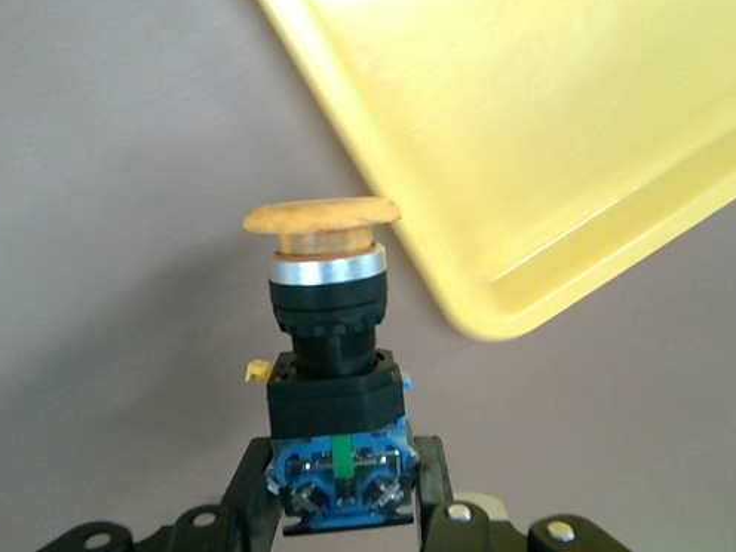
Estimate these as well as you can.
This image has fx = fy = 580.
Q: the black-bodied yellow button at (331,345) further than 20 cm from cam
A: no
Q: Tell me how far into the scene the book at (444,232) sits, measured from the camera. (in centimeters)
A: I don't see a book.
Q: depth from camera for point (583,437)
(in centimeters)
A: 38.2 cm
Q: Of point (260,24) and point (714,548), which one is farther from the camera?
A: point (714,548)
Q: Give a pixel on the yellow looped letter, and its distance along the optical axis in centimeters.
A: I don't see a yellow looped letter.
Q: Next, the distance between the yellow tray at (573,94) and point (462,180). (in centimeters)
A: 7.8 cm
